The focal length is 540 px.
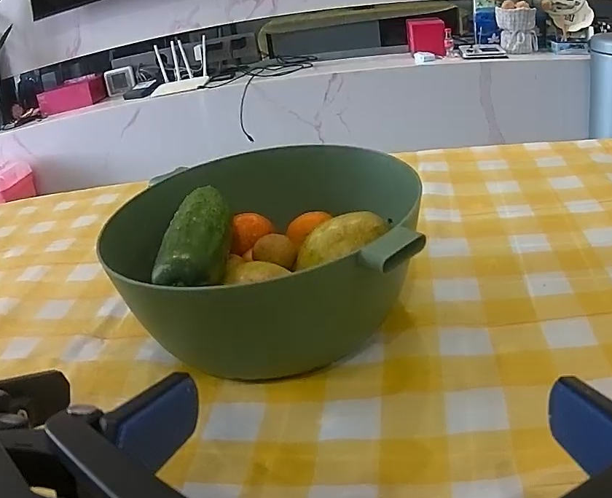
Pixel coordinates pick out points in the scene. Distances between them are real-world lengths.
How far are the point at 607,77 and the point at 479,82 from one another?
41.5 centimetres

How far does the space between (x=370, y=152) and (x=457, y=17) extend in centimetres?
166.3

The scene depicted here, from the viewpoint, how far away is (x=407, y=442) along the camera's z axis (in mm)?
244

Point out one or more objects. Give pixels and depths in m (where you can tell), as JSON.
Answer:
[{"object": "mango", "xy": [351, 233]}, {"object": "cucumber", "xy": [194, 237], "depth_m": 0.282}]

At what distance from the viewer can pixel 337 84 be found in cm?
167.9

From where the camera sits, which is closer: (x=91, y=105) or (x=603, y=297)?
(x=603, y=297)

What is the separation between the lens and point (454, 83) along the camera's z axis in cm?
163.0

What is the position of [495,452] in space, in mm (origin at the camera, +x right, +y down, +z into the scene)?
(84, 93, 226)

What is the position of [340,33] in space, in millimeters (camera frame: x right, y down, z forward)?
(110, -777, 1864)

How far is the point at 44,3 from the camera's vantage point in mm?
1783

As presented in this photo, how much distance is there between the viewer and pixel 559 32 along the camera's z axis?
1.642 metres

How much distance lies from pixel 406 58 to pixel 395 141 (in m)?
0.292

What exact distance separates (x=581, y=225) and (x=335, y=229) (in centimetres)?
21.4

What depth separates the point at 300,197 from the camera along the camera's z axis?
408 millimetres

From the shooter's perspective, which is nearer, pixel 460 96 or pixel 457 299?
pixel 457 299

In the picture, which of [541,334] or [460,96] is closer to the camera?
[541,334]

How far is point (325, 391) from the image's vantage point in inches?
11.24

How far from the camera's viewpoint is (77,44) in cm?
195.1
